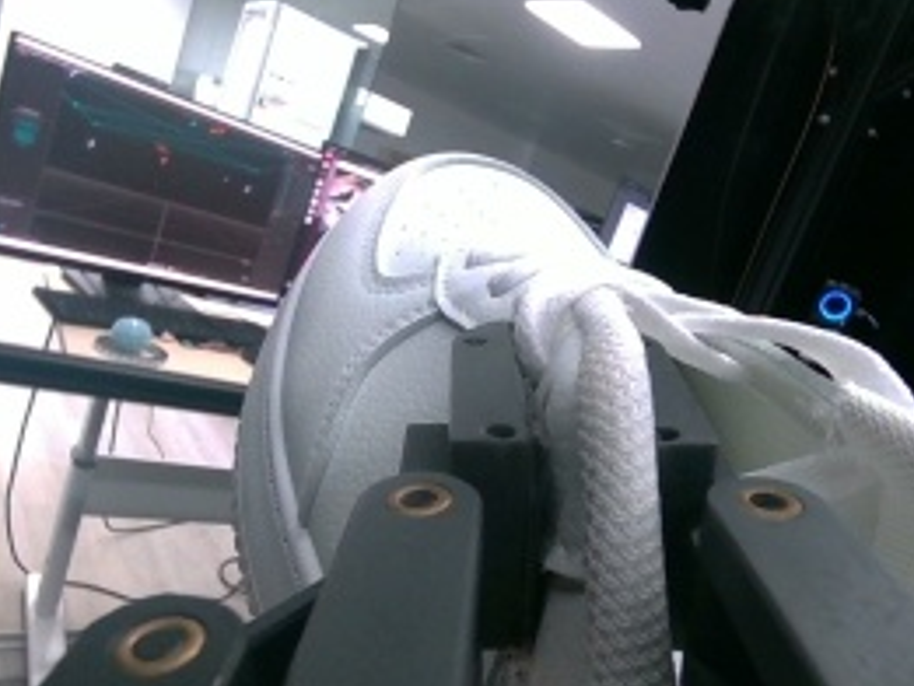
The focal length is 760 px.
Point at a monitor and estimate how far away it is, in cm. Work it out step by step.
Pixel: (138, 190)
Opposite edges: (115, 283), (168, 95)
Apparent span = sqrt((168 - 115)^2 + (283 - 95)^2) = 195 px
Real span: about 36.5 cm
Depth = focal length * real span / apparent span = 760 * 36.5 / 195 = 142.3 cm
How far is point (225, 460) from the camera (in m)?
1.843
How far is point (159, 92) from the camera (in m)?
1.367
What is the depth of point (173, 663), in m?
0.058
